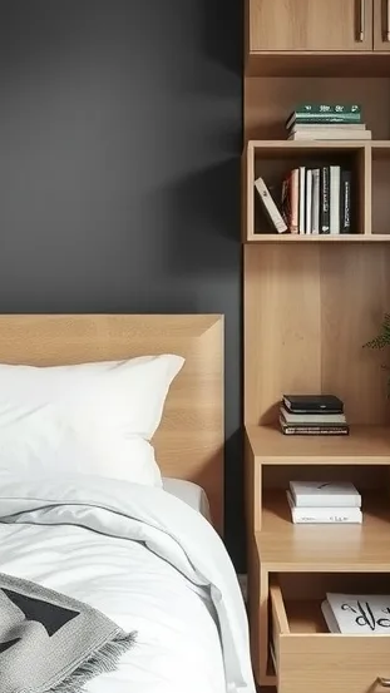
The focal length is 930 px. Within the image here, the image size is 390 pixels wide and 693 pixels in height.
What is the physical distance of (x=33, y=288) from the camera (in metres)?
2.87

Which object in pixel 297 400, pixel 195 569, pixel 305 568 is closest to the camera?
pixel 195 569

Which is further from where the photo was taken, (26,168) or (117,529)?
(26,168)

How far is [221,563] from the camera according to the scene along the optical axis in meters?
2.15

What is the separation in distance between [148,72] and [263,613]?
63.4 inches

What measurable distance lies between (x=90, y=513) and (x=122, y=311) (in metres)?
1.02

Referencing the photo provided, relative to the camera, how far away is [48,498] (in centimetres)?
202

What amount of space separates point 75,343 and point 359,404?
89 centimetres

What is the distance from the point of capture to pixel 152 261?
9.39 ft

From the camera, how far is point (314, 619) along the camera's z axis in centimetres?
255

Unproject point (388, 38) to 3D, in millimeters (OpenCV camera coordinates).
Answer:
(538, -859, 2576)

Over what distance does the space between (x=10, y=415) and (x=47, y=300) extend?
1.88 feet

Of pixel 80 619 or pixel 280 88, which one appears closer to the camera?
pixel 80 619

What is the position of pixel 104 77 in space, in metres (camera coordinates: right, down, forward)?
(-0.27, -0.82, 2.84)

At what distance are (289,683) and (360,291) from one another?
1.23 meters

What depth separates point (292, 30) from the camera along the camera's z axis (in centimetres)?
259

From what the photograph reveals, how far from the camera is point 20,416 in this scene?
2.39 m

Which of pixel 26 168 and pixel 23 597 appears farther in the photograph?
pixel 26 168

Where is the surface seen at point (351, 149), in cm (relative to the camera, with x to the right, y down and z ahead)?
(45, -57, 268)

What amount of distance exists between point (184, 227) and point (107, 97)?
46cm

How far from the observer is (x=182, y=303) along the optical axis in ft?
9.41

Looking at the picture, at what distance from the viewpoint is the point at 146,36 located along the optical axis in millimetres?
2830

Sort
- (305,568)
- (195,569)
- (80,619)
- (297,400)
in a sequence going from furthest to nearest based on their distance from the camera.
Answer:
(297,400), (305,568), (195,569), (80,619)
